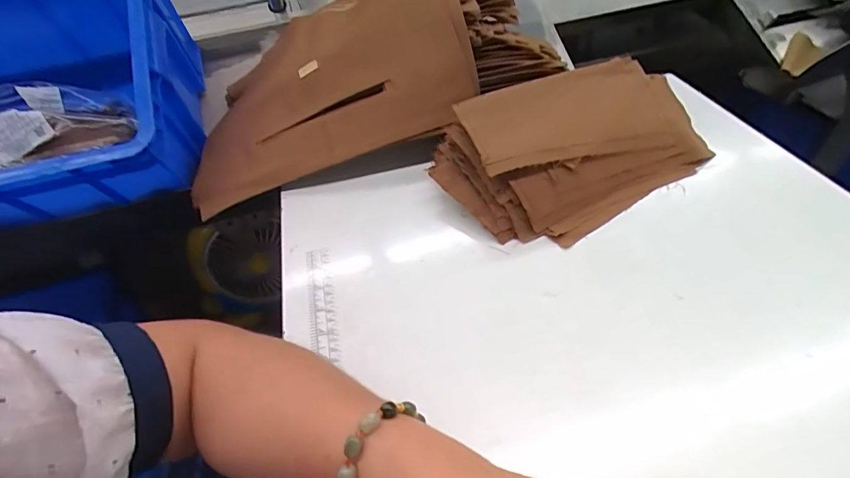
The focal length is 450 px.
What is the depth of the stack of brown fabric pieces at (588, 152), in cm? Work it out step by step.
Endpoints: (456, 201), (666, 78)
Physical span ≈ 25.4 cm
Apparent span = √((666 - 456)² + (201 - 78)²) = 243 px
Distance = focal length × physical span / apparent span = 450 × 25.4 / 243 = 47.0 cm
